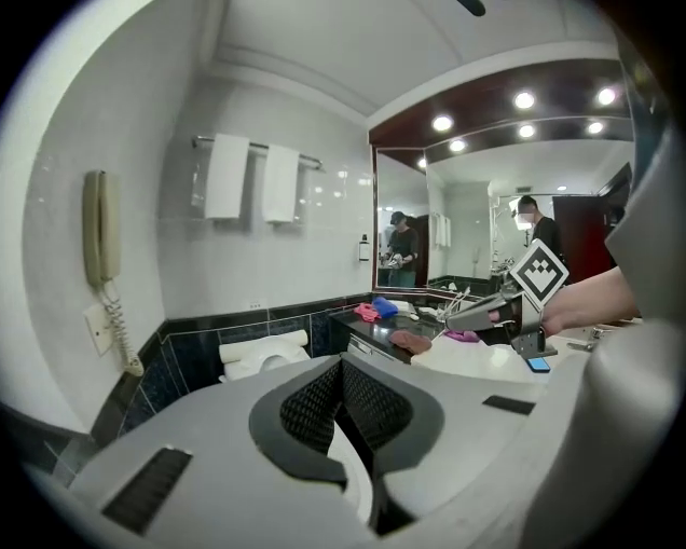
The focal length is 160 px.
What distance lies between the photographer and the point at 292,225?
75.6 centimetres

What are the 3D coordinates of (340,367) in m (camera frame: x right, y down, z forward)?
(-0.002, 0.061, 0.099)

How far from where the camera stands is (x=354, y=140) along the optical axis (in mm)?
914

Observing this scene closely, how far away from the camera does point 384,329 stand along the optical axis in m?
0.762

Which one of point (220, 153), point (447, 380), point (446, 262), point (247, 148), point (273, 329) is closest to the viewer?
point (447, 380)

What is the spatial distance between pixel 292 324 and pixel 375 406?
2.673 feet

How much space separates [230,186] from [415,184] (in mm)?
1128

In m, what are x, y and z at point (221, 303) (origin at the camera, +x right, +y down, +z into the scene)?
(-0.521, 0.127, 0.598)

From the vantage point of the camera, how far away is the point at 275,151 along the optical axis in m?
0.576

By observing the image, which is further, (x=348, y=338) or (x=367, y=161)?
(x=367, y=161)

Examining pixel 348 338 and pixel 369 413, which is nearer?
pixel 369 413

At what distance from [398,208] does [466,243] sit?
0.588m

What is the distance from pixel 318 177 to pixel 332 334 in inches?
35.73

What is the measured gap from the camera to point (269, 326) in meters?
0.736

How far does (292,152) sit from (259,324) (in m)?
0.817

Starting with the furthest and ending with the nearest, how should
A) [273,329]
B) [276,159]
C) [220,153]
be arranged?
[273,329] → [276,159] → [220,153]

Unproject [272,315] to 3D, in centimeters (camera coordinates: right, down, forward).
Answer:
(-34.3, 20.0, 74.2)

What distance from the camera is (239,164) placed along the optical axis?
498 millimetres

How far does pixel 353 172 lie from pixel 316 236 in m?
0.507

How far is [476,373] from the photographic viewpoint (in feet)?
1.268

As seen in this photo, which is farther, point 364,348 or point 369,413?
point 364,348

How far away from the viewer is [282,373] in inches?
3.25

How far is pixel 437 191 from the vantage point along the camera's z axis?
1.022 meters
